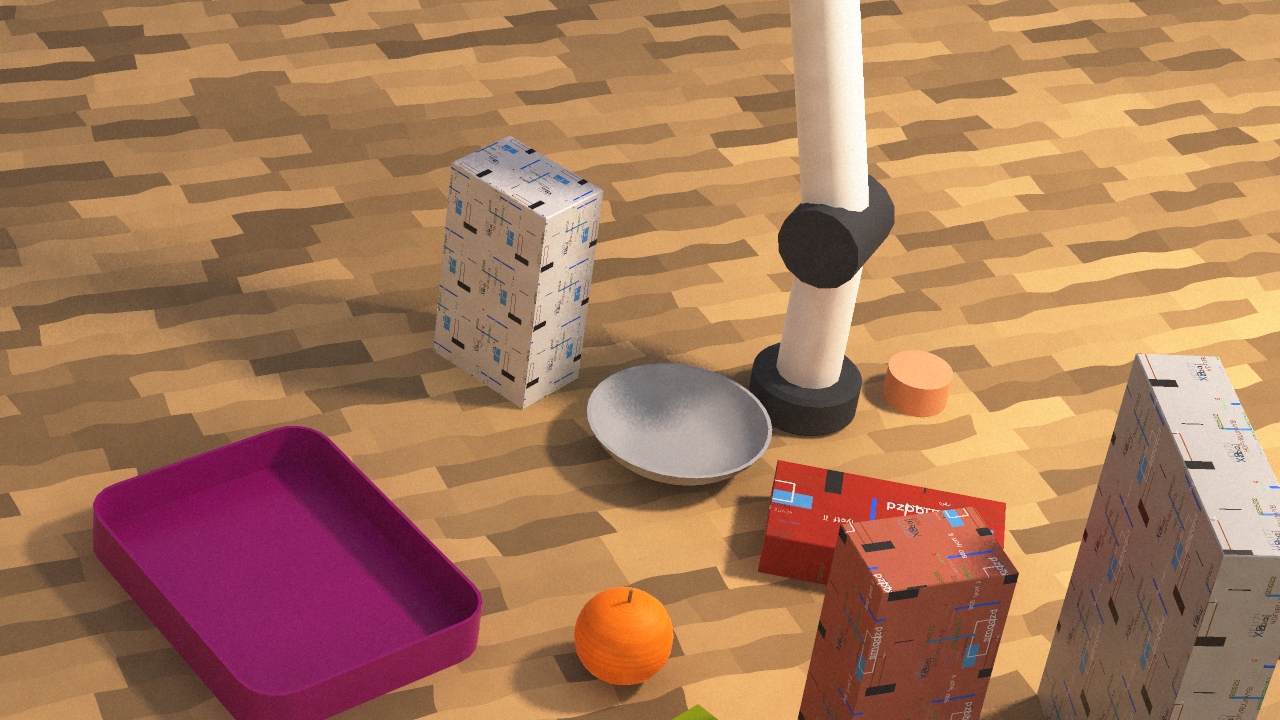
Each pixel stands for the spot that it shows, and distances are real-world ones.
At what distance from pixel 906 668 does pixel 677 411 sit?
40.9 centimetres

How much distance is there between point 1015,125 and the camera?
2452mm

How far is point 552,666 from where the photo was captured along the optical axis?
1.778 meters

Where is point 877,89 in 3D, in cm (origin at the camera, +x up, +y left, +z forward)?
(25.5, -22.3, 247.4)

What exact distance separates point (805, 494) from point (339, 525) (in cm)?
33.6

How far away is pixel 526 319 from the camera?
6.432ft

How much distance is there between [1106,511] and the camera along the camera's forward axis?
168.9cm

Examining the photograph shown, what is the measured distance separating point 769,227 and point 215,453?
1.959 ft

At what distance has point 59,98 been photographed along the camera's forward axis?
228.2 cm

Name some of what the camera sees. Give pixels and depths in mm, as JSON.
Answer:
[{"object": "cap", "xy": [917, 383], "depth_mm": 2050}, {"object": "tray", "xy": [285, 576], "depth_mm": 1813}]

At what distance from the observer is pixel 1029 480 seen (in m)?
2.013

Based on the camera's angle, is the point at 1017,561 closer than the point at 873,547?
No

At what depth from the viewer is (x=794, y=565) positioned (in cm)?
187.6

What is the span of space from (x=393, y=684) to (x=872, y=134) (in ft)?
2.871

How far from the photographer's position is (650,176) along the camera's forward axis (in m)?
2.299

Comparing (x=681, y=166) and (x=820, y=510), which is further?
(x=681, y=166)

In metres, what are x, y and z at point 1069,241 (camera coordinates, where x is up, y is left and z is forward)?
(0.104, -0.375, 2.299)
